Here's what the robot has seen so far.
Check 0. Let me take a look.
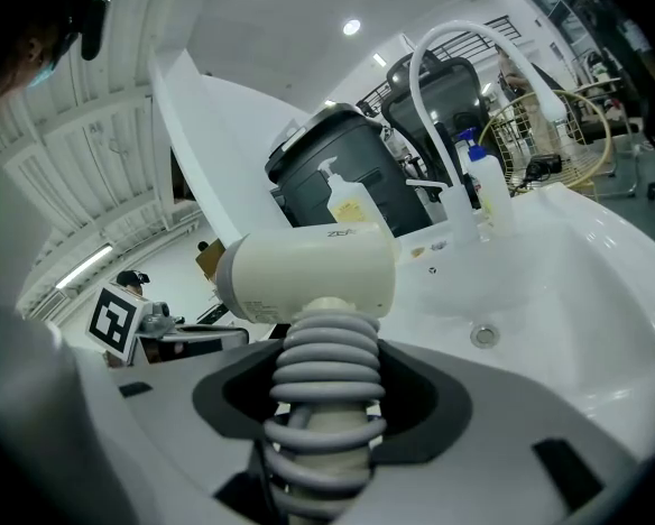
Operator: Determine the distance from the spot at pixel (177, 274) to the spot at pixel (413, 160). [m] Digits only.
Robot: 4.12
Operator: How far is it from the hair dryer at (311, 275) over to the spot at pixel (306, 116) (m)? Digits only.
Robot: 3.95
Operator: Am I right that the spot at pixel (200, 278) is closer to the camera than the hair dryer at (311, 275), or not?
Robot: no
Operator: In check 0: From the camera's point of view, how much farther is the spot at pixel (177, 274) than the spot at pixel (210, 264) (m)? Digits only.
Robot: 1.33
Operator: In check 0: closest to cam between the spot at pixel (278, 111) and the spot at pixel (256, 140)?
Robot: spot at pixel (256, 140)
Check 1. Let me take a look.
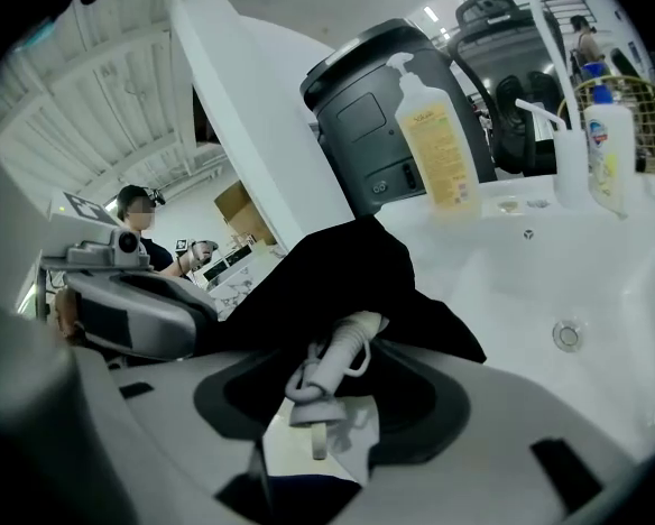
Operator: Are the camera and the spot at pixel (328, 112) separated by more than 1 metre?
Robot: no
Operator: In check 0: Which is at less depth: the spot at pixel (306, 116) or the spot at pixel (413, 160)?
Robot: spot at pixel (413, 160)
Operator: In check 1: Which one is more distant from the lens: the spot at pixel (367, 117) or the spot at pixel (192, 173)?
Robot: spot at pixel (192, 173)
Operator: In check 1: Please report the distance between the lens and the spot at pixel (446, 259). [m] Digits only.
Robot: 0.27
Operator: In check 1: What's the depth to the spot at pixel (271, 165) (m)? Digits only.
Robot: 0.48
